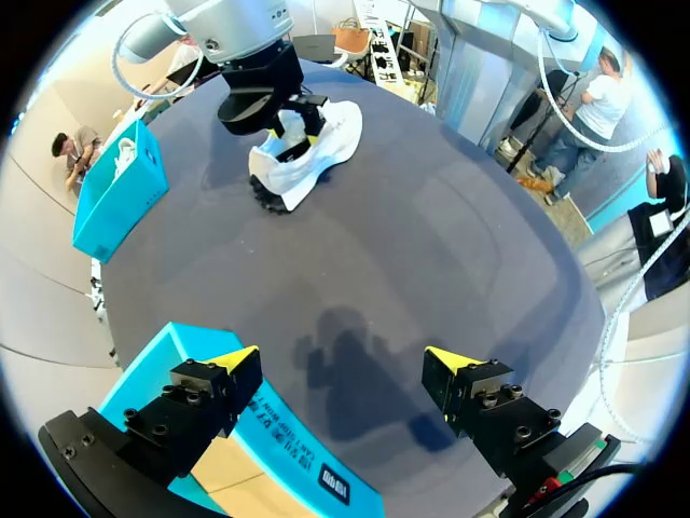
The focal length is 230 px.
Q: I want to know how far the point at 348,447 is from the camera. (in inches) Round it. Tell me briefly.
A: The depth at the point at 348,447 is 10 inches.
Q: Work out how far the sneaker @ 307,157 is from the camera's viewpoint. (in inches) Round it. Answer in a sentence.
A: In camera coordinates, the sneaker @ 307,157 has a depth of 13 inches.
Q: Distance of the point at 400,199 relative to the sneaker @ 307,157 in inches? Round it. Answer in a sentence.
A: The Euclidean distance from the sneaker @ 307,157 to the point at 400,199 measures 7 inches.
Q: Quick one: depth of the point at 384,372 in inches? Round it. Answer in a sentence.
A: From the viewpoint of this photo, the point at 384,372 is 12 inches away.
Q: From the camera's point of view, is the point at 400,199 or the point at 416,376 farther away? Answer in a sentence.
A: Comparing the point at 416,376 with the point at 400,199, the object at greater depth is the point at 400,199.
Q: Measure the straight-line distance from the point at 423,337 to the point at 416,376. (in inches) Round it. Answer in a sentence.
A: The vector from the point at 423,337 to the point at 416,376 has a length of 2 inches.
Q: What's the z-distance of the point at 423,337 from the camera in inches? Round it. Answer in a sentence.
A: The z-distance from the camera to the point at 423,337 is 12 inches.
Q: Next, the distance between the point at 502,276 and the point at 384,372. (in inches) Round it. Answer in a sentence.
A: Going straight from the point at 502,276 to the point at 384,372 covers 10 inches.
